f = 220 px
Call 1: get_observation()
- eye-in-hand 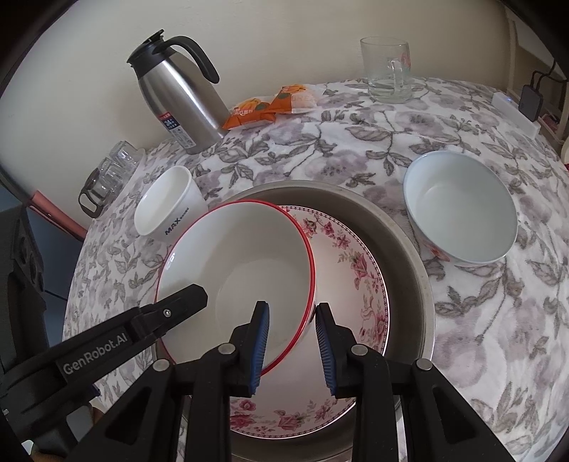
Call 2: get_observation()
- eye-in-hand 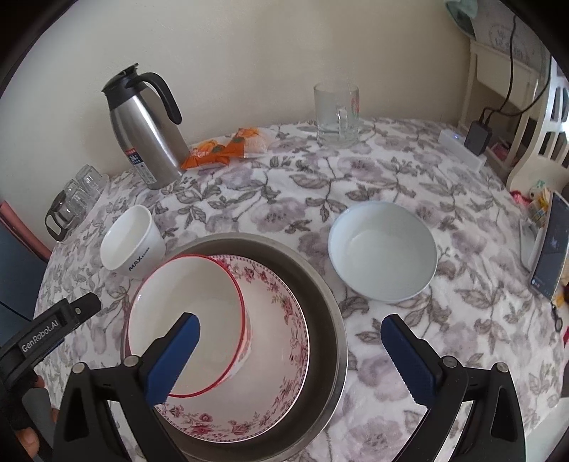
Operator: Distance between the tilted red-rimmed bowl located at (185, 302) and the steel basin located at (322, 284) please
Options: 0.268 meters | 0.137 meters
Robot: 0.137 meters
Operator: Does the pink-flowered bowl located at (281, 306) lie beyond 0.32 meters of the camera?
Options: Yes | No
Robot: No
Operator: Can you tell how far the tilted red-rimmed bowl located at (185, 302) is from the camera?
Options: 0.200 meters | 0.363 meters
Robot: 0.200 meters
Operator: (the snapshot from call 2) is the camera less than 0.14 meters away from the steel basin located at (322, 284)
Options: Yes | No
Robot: No
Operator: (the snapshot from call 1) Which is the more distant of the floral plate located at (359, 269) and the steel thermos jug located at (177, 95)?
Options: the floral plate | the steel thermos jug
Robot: the steel thermos jug
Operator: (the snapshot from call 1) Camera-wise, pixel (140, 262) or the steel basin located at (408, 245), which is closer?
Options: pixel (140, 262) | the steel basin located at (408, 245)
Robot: the steel basin located at (408, 245)
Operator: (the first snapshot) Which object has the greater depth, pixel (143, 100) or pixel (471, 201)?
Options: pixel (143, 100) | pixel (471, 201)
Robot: pixel (143, 100)
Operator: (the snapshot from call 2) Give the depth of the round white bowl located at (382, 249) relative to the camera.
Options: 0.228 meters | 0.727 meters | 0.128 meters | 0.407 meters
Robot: 0.228 meters
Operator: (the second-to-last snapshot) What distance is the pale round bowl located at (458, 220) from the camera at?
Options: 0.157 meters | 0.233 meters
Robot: 0.157 meters
